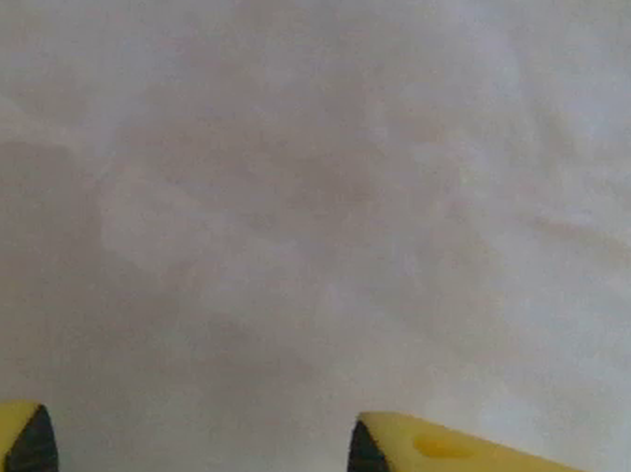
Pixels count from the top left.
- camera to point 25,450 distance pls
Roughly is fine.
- 3 inches from the camera.
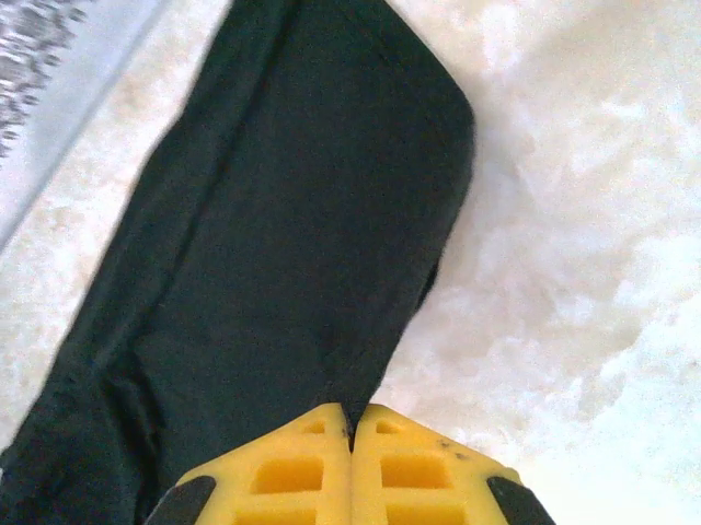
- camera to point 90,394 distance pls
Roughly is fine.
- 16 inches from the camera.
